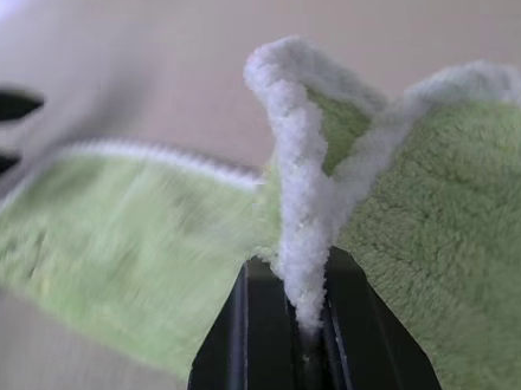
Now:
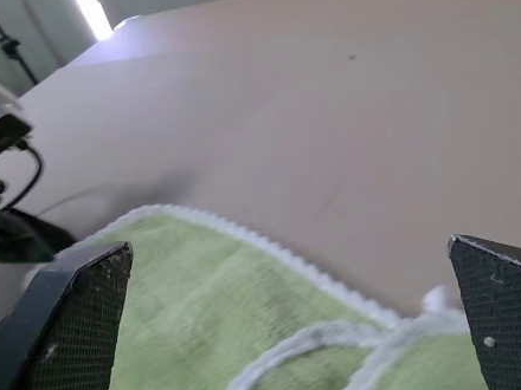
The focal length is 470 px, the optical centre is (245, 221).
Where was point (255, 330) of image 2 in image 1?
[170, 229]
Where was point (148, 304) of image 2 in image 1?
[76, 237]
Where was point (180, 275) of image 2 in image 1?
[99, 205]
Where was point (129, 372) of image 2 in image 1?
[75, 298]
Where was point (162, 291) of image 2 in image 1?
[86, 222]
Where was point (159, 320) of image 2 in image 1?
[88, 248]
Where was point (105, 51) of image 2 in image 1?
out of view
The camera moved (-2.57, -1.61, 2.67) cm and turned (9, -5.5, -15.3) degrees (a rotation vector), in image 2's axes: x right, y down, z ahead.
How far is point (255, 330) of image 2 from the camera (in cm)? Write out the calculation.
Same point in image 1: (170, 229)
Lens distortion: small
With the camera's turn undone = (170, 229) rotated by (-9, 5.5, 15.3) degrees = (205, 288)
Parallax in x = 205 - 255 = -50 px
Pixels from centre = 205 - 245 = -40 px
Depth = (focal length × move right - pixels from centre × move ahead) / parallax = (470 × (-2.57) - (-40) × 2.67) / (-50) = (-1207.9 - (-106.8)) / (-50) = -1101.1 / (-50) = 22.0 cm
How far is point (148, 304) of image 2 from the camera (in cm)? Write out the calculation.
Same point in image 1: (76, 237)
Lens distortion: small
With the camera's turn undone = (76, 237) rotated by (-9, 5.5, 15.3) degrees = (116, 271)
Parallax in y = 271 - 304 = -33 px
Pixels from centre = 271 - 221 = 50 px
Depth = (focal length × move down - pixels from centre × move ahead) / parallax = (470 × (-1.61) - 50 × 2.67) / (-33) = (-756.7 - 133.5) / (-33) = -890.2 / (-33) = 27.0 cm
